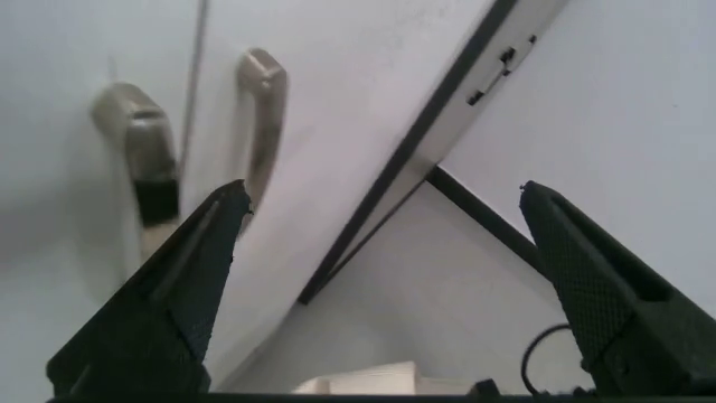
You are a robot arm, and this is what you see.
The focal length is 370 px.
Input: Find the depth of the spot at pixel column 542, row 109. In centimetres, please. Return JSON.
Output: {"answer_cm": 103}
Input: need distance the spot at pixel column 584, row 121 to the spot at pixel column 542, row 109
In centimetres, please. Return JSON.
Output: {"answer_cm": 11}
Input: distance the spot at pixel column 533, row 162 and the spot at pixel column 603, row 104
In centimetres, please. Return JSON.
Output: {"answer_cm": 24}
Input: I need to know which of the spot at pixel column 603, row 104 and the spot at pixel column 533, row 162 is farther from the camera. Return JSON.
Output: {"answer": "spot at pixel column 533, row 162"}
